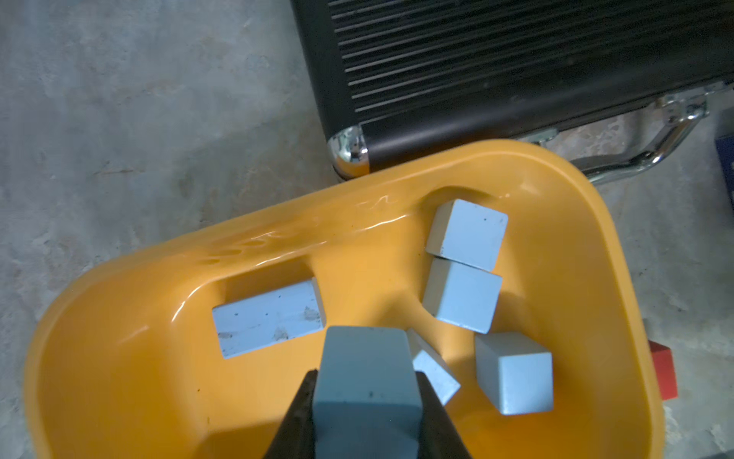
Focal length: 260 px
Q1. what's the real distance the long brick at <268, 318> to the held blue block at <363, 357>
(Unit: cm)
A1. 8.8 centimetres

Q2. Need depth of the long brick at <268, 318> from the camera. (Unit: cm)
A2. 15.0 centimetres

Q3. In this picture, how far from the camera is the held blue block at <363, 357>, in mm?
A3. 82 millimetres

